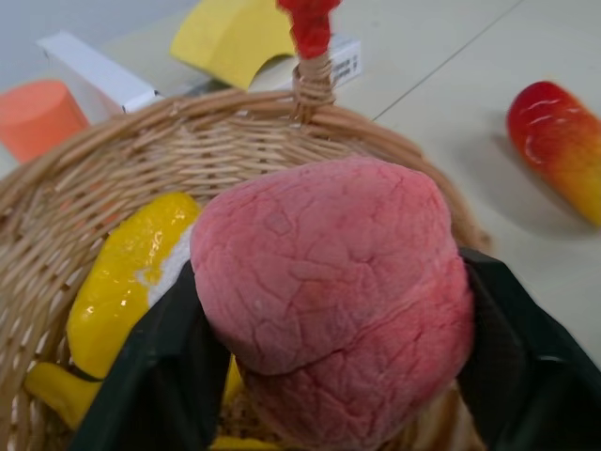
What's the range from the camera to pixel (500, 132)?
29.5cm

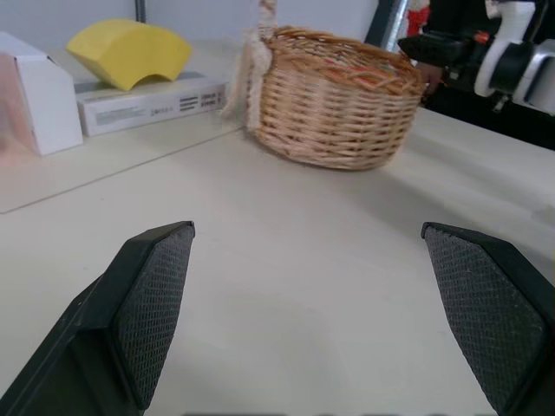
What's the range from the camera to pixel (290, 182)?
33.0cm

